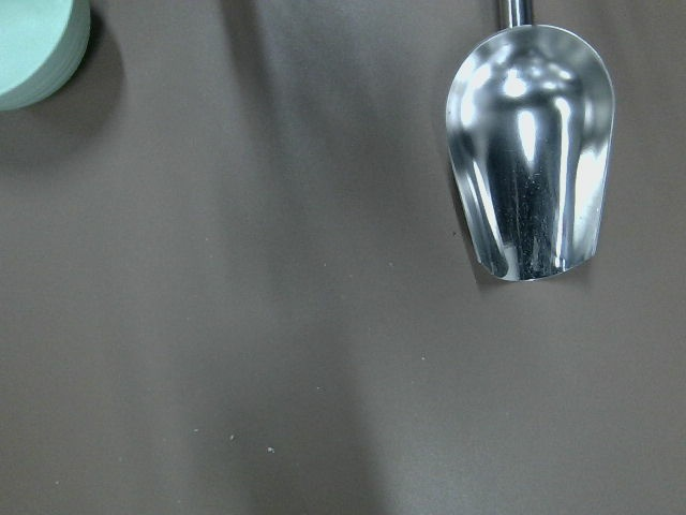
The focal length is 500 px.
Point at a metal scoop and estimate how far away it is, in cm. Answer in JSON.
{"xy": [530, 109], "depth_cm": 28.9}
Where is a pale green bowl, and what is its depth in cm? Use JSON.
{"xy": [44, 32], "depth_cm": 35.2}
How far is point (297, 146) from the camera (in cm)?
33.5
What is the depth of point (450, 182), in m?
0.32
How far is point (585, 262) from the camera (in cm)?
31.2
